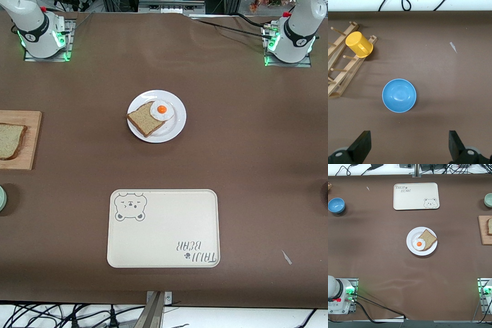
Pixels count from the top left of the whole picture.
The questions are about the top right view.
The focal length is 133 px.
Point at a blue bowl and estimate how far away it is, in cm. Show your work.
Pixel: (399, 95)
Edge pixels: (387, 83), (411, 107)
Size in pixels = √((411 − 387)² + (107 − 83)²) = 34 px
True size ≈ 13.6 cm
Depth = focal length × true size ÷ size in pixels = 133 × 13.6 ÷ 34 = 53.2 cm
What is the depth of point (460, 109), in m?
0.57
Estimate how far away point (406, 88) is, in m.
0.55
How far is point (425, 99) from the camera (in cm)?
56.9
